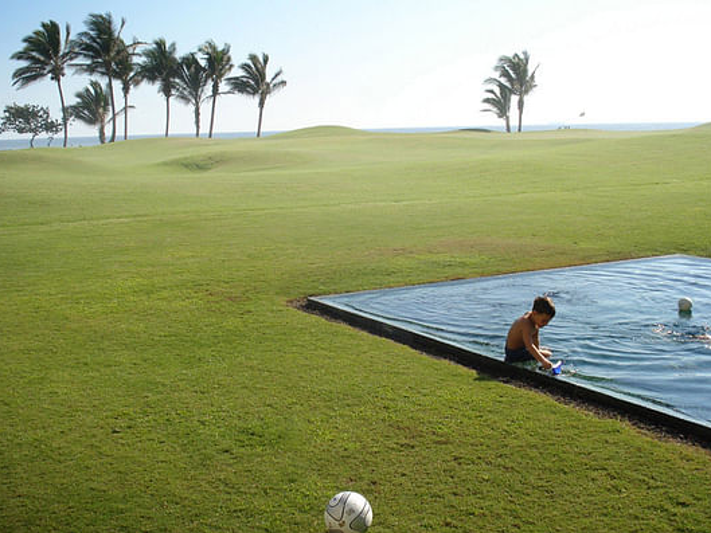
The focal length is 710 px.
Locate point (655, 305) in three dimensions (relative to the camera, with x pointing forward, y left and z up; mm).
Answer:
(8246, -3524, -457)

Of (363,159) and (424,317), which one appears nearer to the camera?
(424,317)

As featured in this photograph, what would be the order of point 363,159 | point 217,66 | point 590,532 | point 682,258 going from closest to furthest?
point 590,532
point 682,258
point 363,159
point 217,66

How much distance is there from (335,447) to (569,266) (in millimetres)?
6768

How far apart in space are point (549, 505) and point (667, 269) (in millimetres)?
7312

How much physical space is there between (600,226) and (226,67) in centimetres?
5957

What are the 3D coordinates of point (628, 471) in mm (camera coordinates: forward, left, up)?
(4300, -1680, -1266)

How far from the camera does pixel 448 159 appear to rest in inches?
1410

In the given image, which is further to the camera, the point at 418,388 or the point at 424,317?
the point at 424,317

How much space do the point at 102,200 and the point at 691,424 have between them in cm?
2013

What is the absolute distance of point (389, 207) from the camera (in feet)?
64.3

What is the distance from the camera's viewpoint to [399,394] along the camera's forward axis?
5.78 m

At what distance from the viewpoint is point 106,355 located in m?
7.13

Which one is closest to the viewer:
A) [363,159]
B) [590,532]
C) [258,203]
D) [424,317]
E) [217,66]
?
[590,532]

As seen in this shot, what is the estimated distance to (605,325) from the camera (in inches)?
294

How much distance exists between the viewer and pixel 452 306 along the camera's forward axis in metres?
8.44

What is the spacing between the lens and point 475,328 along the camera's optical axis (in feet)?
24.7

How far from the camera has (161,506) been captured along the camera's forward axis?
4124 mm

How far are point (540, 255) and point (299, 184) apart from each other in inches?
587

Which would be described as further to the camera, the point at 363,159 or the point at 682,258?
the point at 363,159

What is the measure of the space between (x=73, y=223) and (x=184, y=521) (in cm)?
1552

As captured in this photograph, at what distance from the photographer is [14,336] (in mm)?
7905

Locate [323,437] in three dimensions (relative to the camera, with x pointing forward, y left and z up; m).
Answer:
(4.97, 0.23, -1.20)
